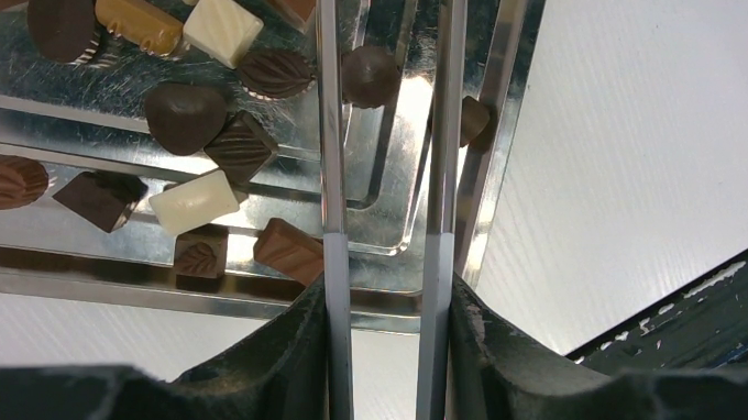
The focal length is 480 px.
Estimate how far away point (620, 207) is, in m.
0.282
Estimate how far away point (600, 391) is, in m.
0.041
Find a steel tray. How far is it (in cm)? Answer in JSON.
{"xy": [10, 102], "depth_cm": 21.0}
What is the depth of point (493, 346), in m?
0.087
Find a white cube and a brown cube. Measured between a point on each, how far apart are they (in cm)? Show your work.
White cube: at (221, 25), depth: about 20.5 cm
Brown cube: at (289, 251), depth: about 23.4 cm
Gap across the image: about 10.2 cm
Depth gap = 23.4 - 20.5 = 2.9 cm
Total distance = sqrt(gap across the image^2 + depth gap^2) = sqrt(10.2^2 + 2.9^2) = 10.6 cm
